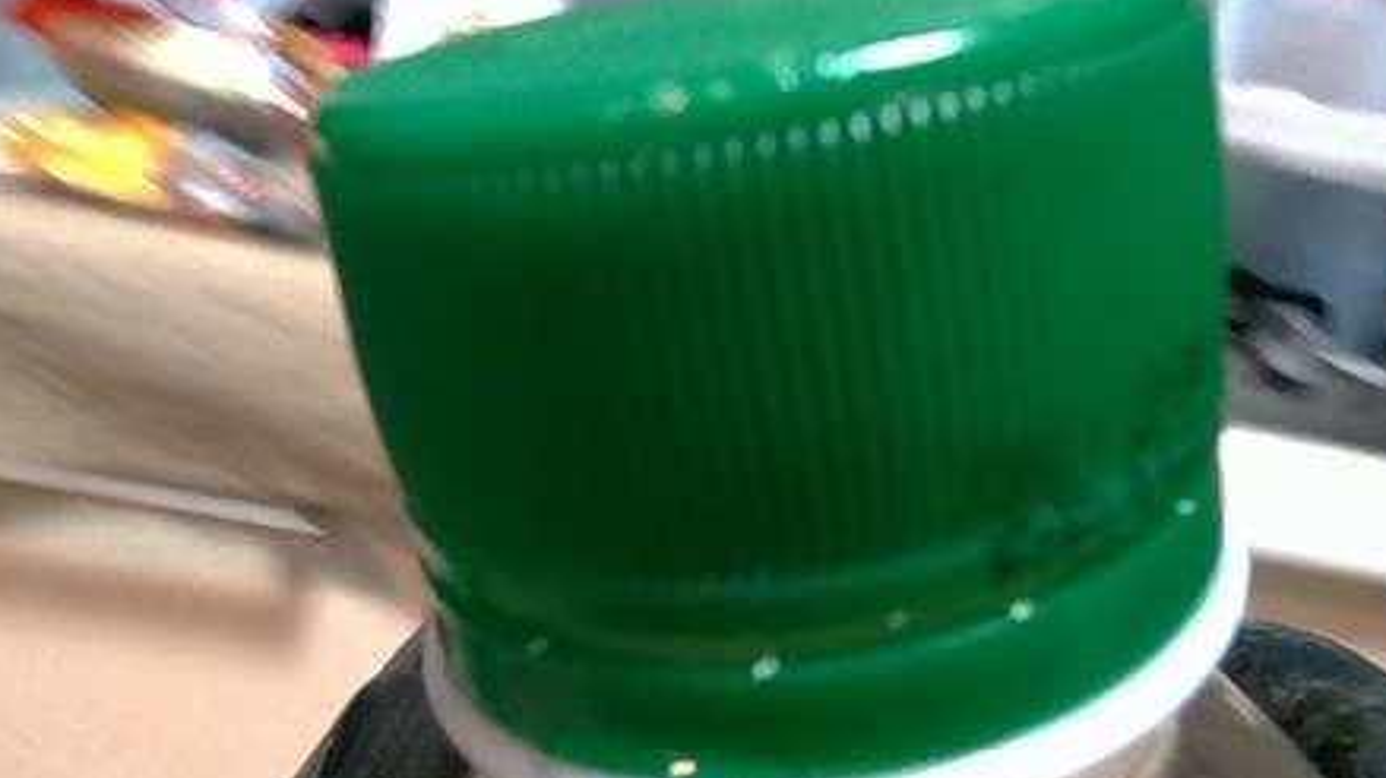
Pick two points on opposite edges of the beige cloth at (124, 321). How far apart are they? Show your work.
Actual size ≈ 8.9 cm
Edge pixels: (100, 468), (142, 215)
Size in the image = √((142 − 100)² + (468 − 215)²) = 256 px
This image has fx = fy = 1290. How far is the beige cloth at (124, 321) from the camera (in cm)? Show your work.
Distance = focal length × actual size / size in the image = 1290 × 8.9 / 256 = 44.8 cm
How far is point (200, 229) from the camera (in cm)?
44.4
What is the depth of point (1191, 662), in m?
0.068
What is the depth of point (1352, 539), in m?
0.479
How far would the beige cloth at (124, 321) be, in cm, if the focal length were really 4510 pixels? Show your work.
Distance = focal length × actual size / size in the image = 4510 × 8.9 / 256 = 156.8 cm
